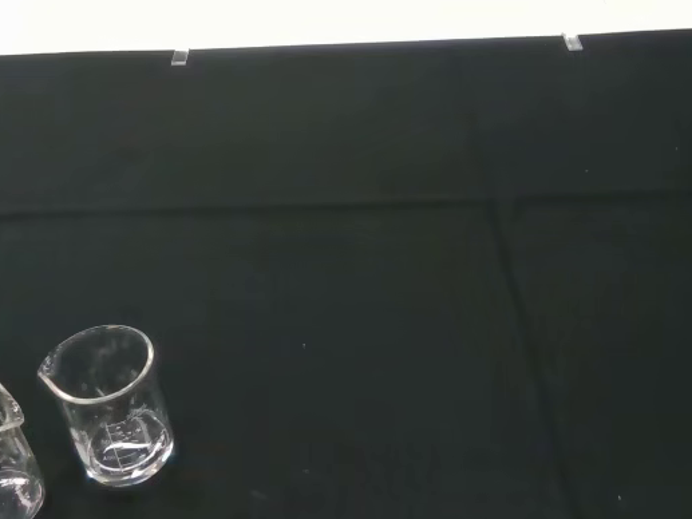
the point at (43, 468) z distance from camera	58.9 cm
the point at (245, 14) minus the point at (445, 313) depth	40.9 cm
the point at (629, 290) compared to the point at (528, 434), nearer	the point at (528, 434)
the point at (103, 482) depth from viewpoint	56.4 cm
